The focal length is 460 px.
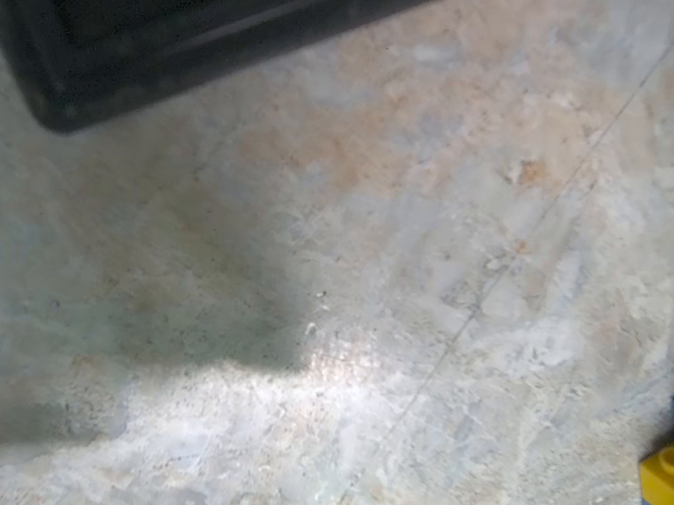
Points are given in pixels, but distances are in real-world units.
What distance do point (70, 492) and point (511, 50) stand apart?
0.485 ft

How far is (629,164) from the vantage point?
142 mm

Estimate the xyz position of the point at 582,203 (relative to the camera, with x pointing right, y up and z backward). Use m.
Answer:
(0.065, 0.012, -0.140)

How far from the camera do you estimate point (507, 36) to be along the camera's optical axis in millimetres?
118

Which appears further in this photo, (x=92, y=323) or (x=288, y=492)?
(x=288, y=492)

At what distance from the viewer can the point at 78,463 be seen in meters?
0.105

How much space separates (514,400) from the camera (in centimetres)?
15.3

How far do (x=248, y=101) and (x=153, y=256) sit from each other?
3.8cm

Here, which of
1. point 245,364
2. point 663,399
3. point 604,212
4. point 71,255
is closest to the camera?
point 71,255

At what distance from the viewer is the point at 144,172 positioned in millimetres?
94

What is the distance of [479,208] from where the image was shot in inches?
5.04

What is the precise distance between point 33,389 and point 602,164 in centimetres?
15.4

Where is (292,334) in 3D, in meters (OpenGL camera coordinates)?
(-0.012, -0.020, -0.118)

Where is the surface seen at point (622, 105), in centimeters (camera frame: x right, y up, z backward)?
(7.1, 3.4, -13.6)

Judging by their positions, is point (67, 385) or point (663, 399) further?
point (663, 399)

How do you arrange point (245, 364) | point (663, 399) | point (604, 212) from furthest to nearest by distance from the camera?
point (663, 399), point (604, 212), point (245, 364)

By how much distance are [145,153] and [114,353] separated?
0.145 ft

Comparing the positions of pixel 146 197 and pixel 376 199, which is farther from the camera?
pixel 376 199

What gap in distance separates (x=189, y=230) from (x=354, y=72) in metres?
0.048

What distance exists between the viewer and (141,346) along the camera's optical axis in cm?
10.3

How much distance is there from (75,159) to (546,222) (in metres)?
0.120

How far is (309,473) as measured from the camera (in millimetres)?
132

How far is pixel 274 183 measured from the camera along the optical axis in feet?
0.346
